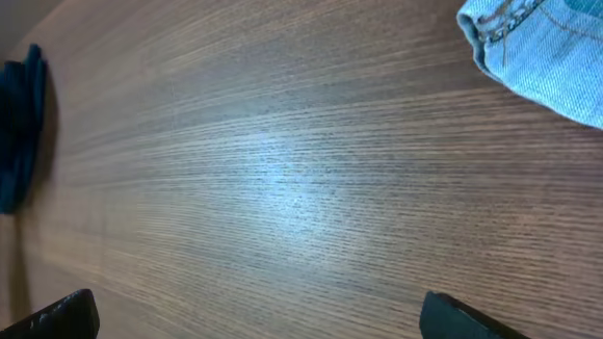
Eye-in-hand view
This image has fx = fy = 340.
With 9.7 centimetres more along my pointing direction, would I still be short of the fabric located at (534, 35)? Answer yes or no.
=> No
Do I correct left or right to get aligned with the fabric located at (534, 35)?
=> right
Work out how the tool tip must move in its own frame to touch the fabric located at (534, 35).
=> Right: 9.8 centimetres, up: 7.0 centimetres, forward: 6.3 centimetres
